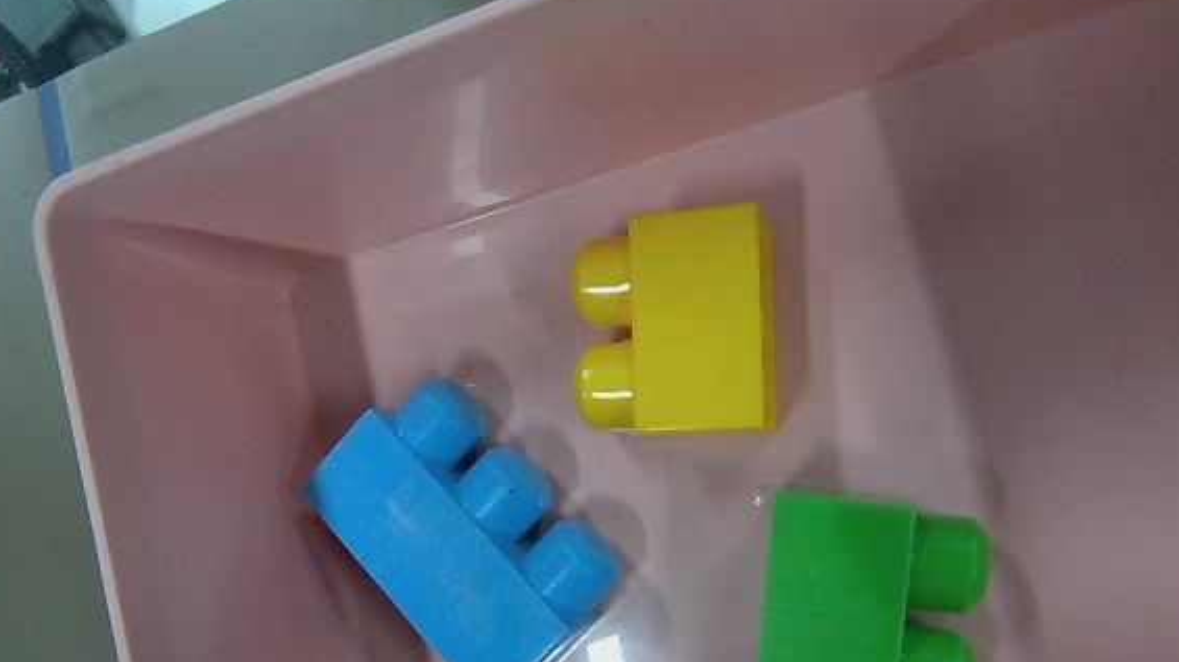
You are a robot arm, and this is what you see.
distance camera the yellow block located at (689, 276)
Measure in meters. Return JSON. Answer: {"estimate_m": 0.273}
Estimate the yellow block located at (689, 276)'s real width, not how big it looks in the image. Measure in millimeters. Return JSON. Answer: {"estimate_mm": 56}
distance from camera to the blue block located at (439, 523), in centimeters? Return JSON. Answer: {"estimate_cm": 29.3}
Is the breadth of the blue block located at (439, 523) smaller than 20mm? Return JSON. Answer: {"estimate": false}
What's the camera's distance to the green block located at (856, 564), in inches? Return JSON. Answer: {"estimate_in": 10.2}
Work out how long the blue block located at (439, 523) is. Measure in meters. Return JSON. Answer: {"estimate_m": 0.094}
